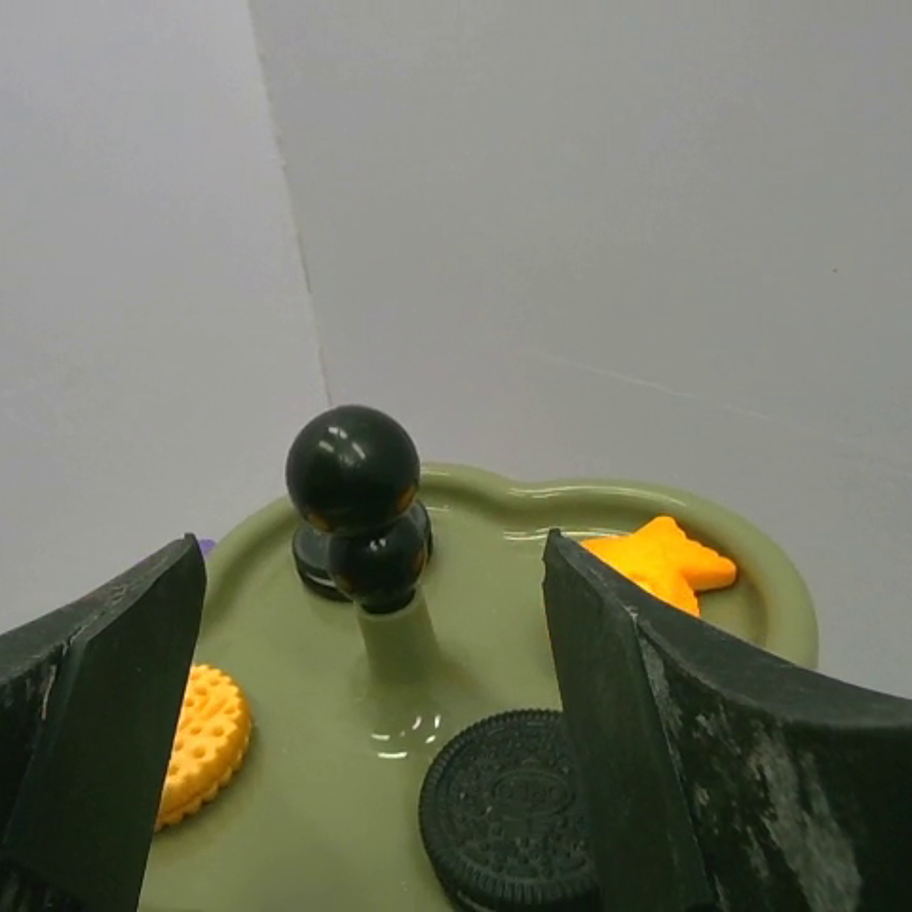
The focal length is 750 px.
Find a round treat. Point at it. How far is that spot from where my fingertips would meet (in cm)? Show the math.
Where the fingertips would meet: pixel (371, 559), depth ≈ 14.9 cm
Round treat: pixel (213, 722), depth ≈ 18.2 cm
Forward = object depth - fingertip depth = 18.2 - 14.9 = 3.3 cm
Right of the fingertips ≈ -4.0 cm
Down from the fingertips ≈ 4.5 cm
Distance = √(forward² + right² + down²) = √(3.3² + (-4.0)² + 4.5²) = 6.9 cm
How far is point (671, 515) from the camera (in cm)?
21.7
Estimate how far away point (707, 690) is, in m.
0.074
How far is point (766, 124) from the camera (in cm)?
27.6
